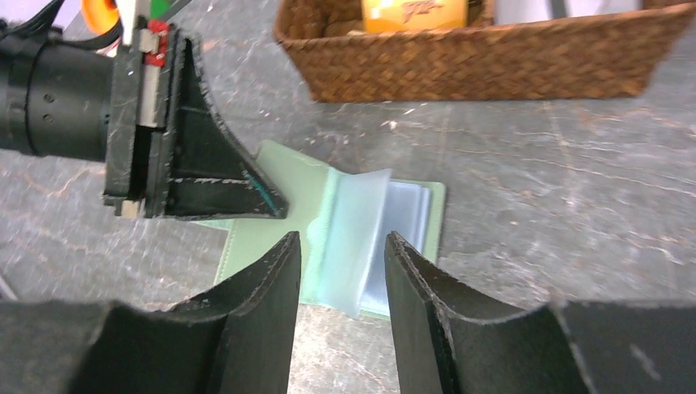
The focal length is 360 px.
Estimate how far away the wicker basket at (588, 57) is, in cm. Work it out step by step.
Physical size ≈ 24.1 cm
Edge pixels: (286, 51), (668, 51)
Size in the image = 668 − 286 = 382 px
Depth = focal length × physical size ÷ size in the image = 360 × 24.1 ÷ 382 = 22.7 cm
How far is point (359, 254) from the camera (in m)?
0.233
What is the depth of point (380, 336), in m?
0.249
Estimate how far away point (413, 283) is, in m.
0.089
